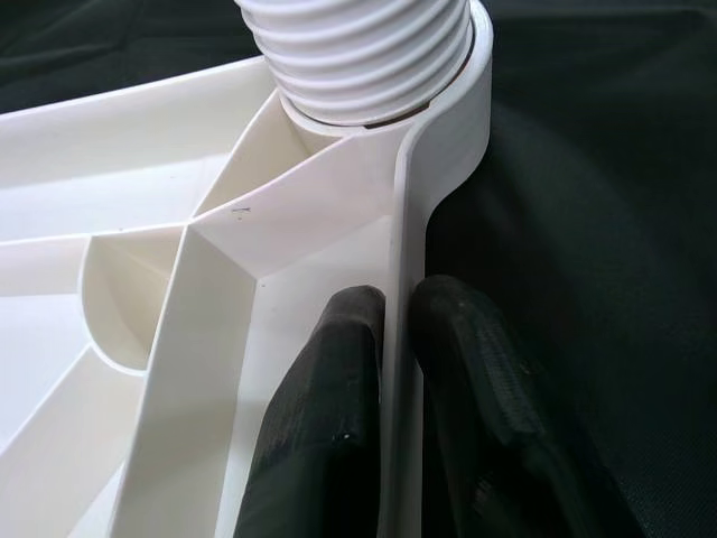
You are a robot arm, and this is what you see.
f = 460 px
farther target (the spot at pixel (299, 355), the spot at pixel (320, 156)): spot at pixel (320, 156)
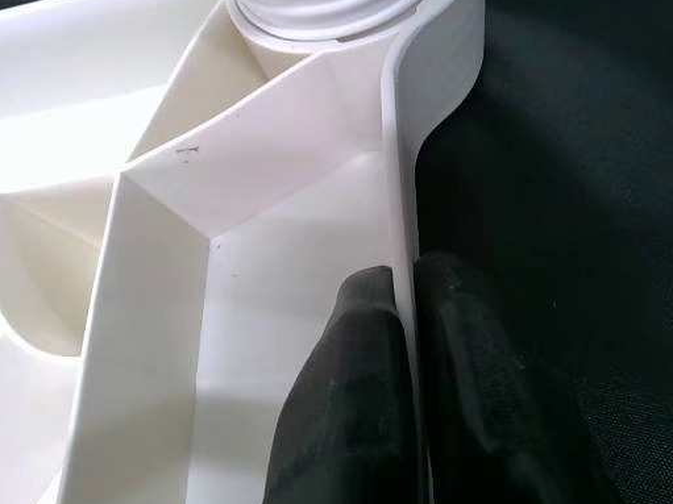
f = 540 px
farther target (the spot at pixel (377, 269), the spot at pixel (28, 350)): spot at pixel (28, 350)
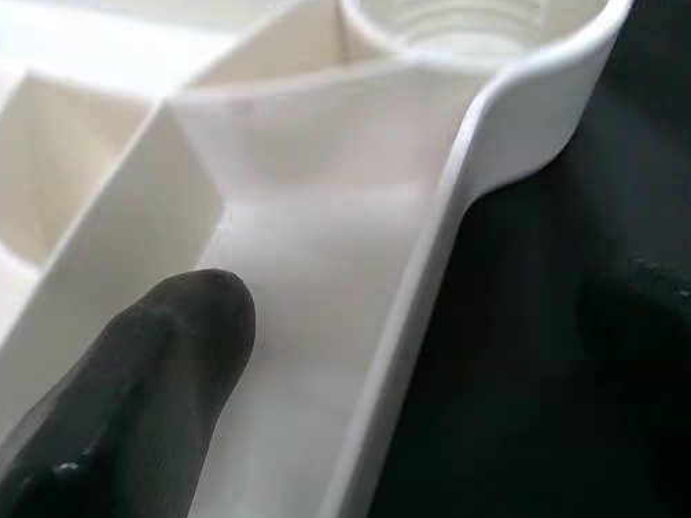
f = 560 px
farther target (the spot at pixel (257, 243), the spot at pixel (85, 2)): spot at pixel (85, 2)
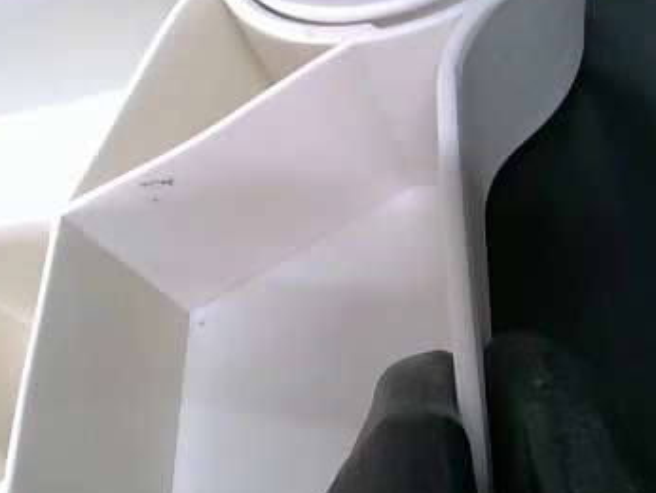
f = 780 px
farther target (the spot at pixel (653, 304), the spot at pixel (258, 52)): spot at pixel (258, 52)
